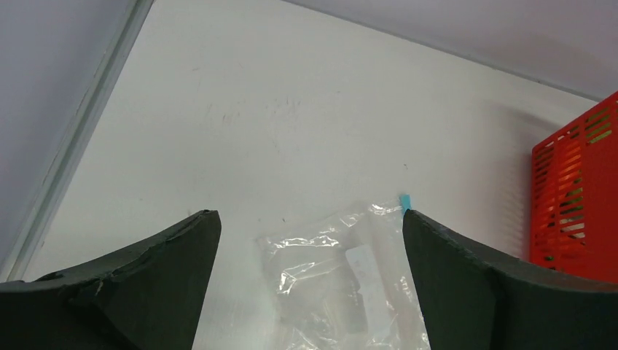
Which one is more distant from the lens: the point at 86,126 or the point at 545,91? Answer: the point at 545,91
What's the distance between the point at 545,91 and the point at 366,212? Answer: 54.7 cm
How far from the camera would you say the point at 291,119 is? Answer: 53.9 cm
